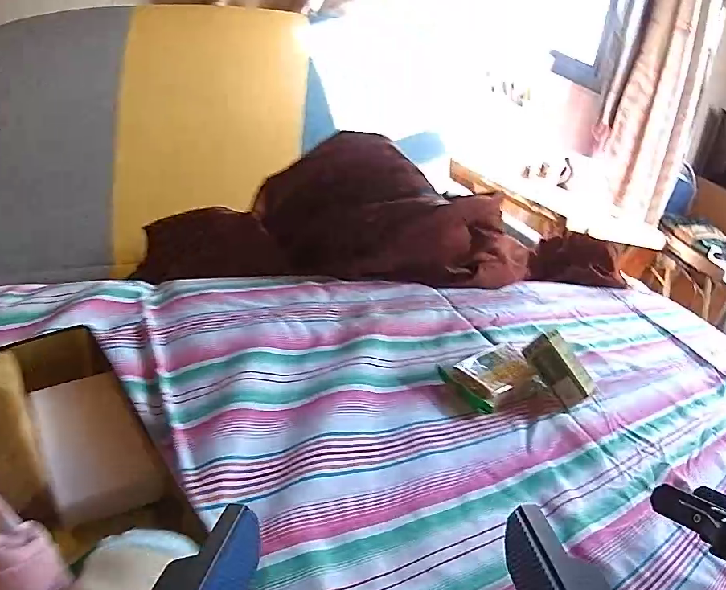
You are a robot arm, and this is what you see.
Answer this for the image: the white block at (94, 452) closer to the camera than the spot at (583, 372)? Yes.
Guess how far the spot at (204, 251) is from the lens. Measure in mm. 579 mm.
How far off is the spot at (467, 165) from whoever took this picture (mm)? 1416 mm.
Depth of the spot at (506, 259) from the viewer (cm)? 63.9 cm.
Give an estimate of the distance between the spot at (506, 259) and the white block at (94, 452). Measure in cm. 54.8 cm.
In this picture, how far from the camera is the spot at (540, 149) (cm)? 144.2 cm.
